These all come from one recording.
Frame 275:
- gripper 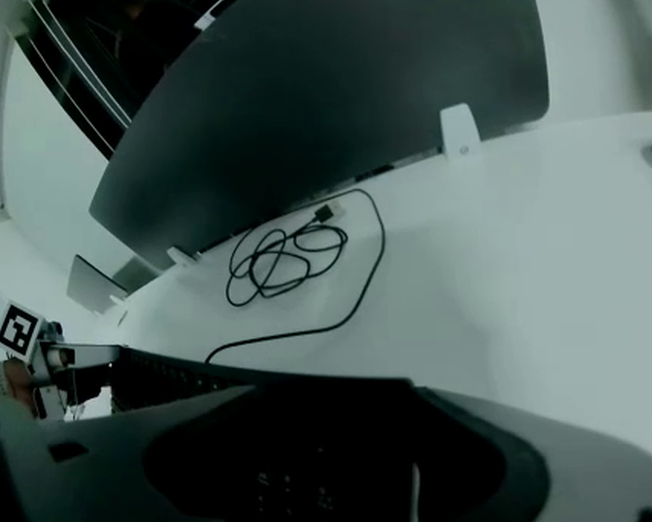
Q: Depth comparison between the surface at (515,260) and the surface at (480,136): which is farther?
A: surface at (480,136)
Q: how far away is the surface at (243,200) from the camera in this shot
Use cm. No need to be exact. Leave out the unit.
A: 35
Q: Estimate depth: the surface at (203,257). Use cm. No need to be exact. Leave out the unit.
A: 46
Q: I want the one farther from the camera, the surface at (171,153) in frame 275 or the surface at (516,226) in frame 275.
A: surface at (171,153) in frame 275
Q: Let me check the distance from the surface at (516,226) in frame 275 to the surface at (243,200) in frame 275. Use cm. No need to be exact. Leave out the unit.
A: 35
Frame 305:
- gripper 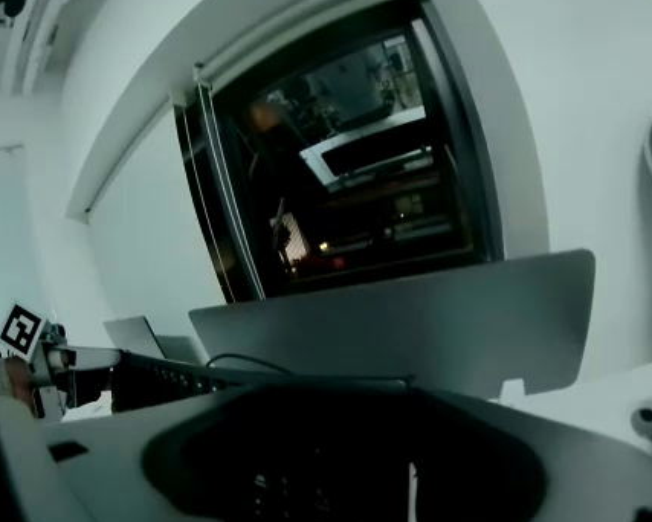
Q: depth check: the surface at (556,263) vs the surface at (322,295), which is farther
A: surface at (322,295)
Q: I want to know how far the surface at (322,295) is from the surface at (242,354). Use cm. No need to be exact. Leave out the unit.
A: 29
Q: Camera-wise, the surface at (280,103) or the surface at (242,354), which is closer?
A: surface at (242,354)
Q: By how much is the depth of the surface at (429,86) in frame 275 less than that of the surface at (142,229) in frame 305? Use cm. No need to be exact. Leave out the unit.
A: 71
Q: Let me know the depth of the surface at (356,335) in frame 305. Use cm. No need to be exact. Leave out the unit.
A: 36
